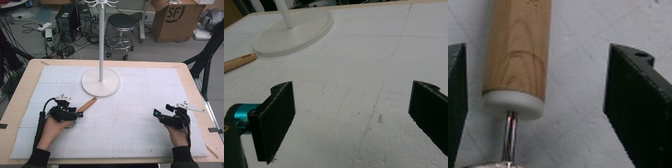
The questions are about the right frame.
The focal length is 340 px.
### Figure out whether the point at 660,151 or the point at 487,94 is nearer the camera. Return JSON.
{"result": "point at 660,151"}

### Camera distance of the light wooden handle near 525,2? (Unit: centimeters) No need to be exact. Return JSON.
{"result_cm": 11}

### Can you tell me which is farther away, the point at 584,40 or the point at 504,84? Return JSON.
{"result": "point at 584,40"}

